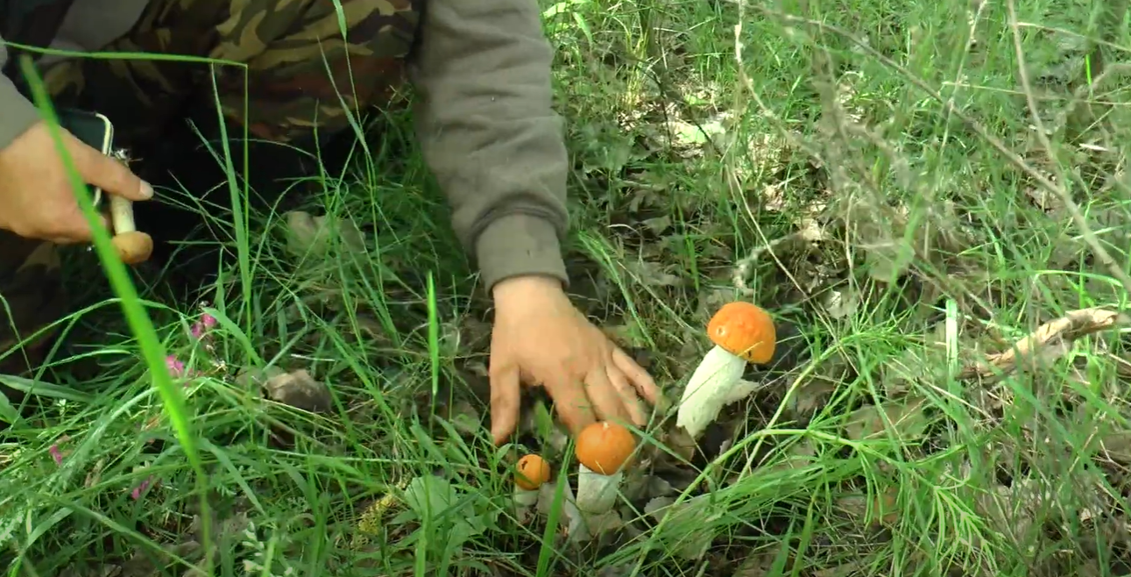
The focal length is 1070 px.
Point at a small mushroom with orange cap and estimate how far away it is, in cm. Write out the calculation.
Pixel: (726, 365)
Opposite edges: (688, 433), (758, 307)
Size in the image = √((758 - 688)² + (433 - 307)²) = 144 px
Physical size ≈ 11.0 cm
Distance = focal length · physical size / size in the image = 1070 · 11.0 / 144 = 81.7 cm
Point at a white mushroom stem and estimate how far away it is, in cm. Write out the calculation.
Pixel: (711, 390)
Opposite edges: (684, 430), (737, 355)
Size in the image = √((737 - 684)² + (430 - 355)²) = 92 px
Physical size ≈ 7.1 cm
Distance = focal length · physical size / size in the image = 1070 · 7.1 / 92 = 82.6 cm
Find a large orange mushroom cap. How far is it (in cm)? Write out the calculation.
Pixel: (743, 331)
Opposite edges: (714, 316), (773, 347)
Size in the image = √((773 - 714)² + (347 - 316)²) = 67 px
Physical size ≈ 4.9 cm
Distance = focal length · physical size / size in the image = 1070 · 4.9 / 67 = 78.3 cm
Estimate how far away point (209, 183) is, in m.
1.075
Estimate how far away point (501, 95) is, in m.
0.980
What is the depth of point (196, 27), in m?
0.971
